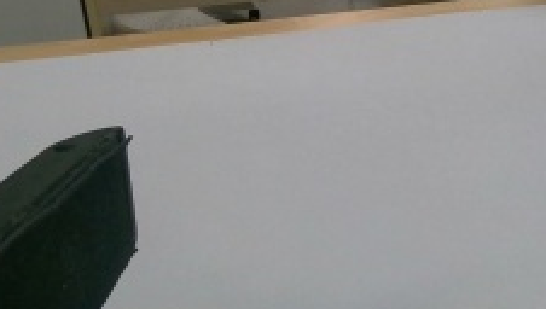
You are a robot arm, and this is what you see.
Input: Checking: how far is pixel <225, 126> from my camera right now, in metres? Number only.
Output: 0.328
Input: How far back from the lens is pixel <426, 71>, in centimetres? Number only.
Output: 38.8
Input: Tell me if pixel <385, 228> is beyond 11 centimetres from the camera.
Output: Yes.
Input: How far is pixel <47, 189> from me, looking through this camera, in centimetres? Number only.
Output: 7.3
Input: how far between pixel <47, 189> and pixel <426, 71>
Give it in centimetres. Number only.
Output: 35.4
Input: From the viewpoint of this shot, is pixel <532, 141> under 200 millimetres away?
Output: No.
